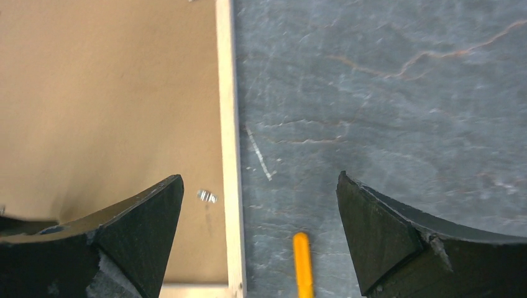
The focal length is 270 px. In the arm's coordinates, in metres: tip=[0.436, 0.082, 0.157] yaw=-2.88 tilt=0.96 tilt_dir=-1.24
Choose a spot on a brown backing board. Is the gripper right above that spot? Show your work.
Brown backing board: pixel (110, 100)
Where the gripper would land: (273, 175)
Offset right in the image ~ -0.192 m
Offset up in the image ~ 0.087 m
Image right, in the arm's axes = (cos(yaw), sin(yaw)) = (cos(-2.88), sin(-2.88)) = (-0.966, -0.259)
Image up, in the arm's axes = (-sin(yaw), cos(yaw)) = (0.259, -0.966)
Move = offset right * image right + offset up * image up = -0.192 * (-0.966, -0.259) + 0.087 * (0.259, -0.966) = (0.208, -0.034) m
Target = tip + move = (0.436, 0.082) + (0.208, -0.034) = (0.644, 0.048) m
Distance to move = sqrt(0.208**2 + (-0.034)**2) = 0.211 m
Lined up (within 0.02 m)? 0.211 >= 0.02, so no
